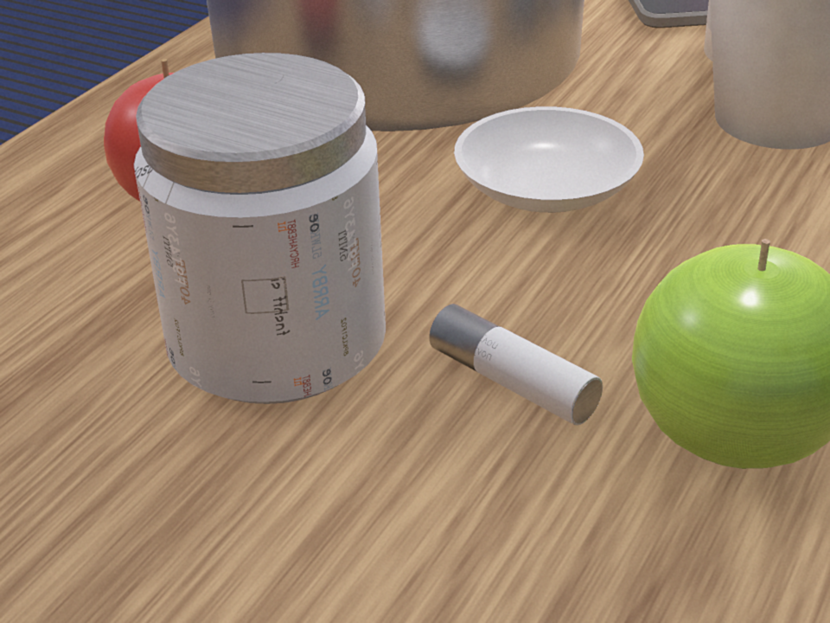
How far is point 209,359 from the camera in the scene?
45.0 centimetres

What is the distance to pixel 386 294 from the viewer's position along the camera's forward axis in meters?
0.516

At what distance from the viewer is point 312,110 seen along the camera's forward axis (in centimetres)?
42.5

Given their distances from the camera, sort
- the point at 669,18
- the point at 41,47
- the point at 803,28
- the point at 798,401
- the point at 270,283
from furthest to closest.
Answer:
1. the point at 41,47
2. the point at 669,18
3. the point at 803,28
4. the point at 270,283
5. the point at 798,401

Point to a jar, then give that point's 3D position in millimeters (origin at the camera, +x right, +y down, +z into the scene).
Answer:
[263, 225], at (-48, -27, 413)

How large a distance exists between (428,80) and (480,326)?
18.2 centimetres

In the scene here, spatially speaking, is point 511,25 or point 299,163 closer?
point 299,163

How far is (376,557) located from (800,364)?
14.0cm

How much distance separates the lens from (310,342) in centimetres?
44.5

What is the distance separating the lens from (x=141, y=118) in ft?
1.392

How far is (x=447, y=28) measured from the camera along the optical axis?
0.595 meters

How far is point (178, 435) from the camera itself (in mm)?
451

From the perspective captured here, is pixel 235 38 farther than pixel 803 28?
Yes

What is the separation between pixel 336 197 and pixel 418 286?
106mm

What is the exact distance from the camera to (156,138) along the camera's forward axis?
1.357 feet

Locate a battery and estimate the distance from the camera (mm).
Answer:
(516, 363), 453 mm

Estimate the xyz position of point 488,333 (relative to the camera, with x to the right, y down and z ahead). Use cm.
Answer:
(2.6, 0.8, 46.3)

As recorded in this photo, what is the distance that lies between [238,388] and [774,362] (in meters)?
0.180

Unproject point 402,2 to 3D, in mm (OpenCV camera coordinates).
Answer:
(-6, -137, 584)
